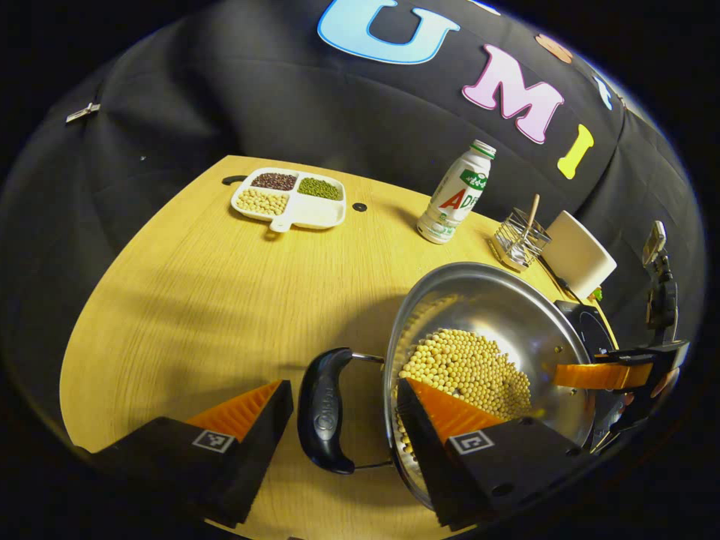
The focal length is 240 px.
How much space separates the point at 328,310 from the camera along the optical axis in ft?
0.72

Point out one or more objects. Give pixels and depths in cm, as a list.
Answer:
- wooden table [201,285]: 18.6 cm

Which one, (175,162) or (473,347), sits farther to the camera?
(175,162)

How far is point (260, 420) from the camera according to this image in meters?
0.08

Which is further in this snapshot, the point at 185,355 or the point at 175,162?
the point at 175,162

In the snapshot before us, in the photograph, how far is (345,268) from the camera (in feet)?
0.89

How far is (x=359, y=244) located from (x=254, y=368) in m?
0.22

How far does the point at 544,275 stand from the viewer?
0.47 meters

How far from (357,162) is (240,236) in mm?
385

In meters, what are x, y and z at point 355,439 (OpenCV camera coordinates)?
(0.000, 0.143, 0.136)

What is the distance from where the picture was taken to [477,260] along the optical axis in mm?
391

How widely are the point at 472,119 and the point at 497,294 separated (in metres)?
0.51

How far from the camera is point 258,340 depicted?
0.17 m

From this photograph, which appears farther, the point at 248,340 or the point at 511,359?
the point at 511,359

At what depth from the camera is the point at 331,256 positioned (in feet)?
0.92

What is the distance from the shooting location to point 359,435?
14.0 centimetres

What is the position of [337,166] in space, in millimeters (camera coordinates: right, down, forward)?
(-50, -278, 515)

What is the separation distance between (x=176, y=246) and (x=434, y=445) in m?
0.29
